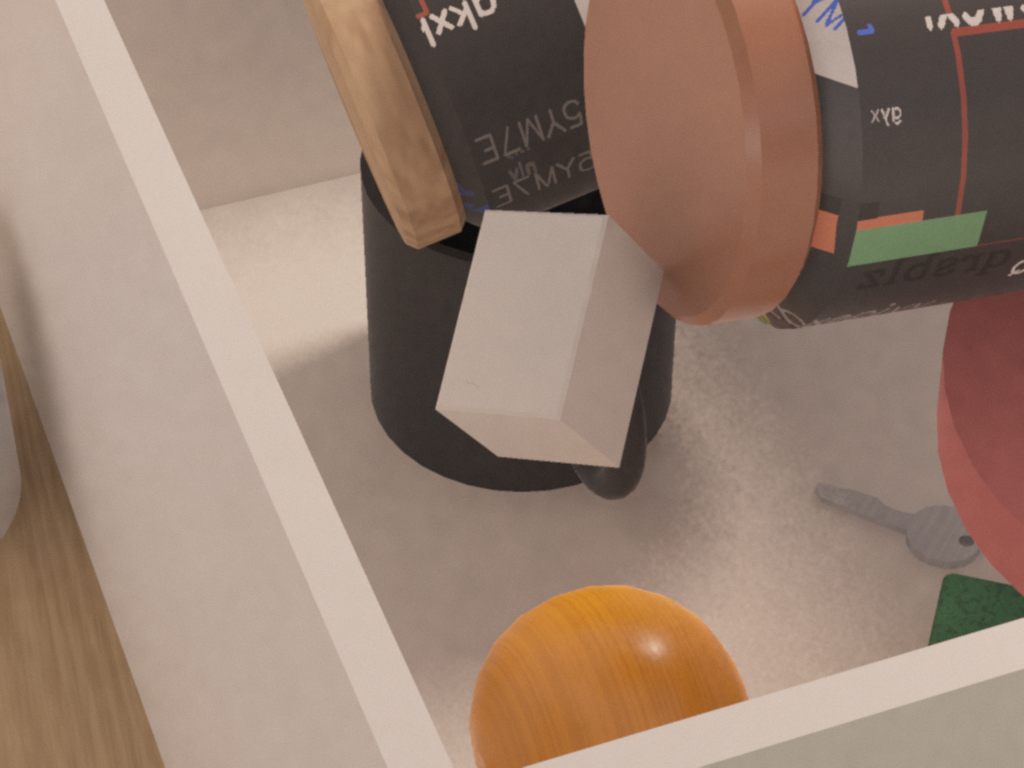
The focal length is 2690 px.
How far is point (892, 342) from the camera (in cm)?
74.4
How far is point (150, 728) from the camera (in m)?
0.649
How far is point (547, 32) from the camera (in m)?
0.602
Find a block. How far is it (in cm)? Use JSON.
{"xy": [551, 337], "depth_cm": 48.6}
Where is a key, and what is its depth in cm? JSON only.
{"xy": [921, 529], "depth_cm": 68.9}
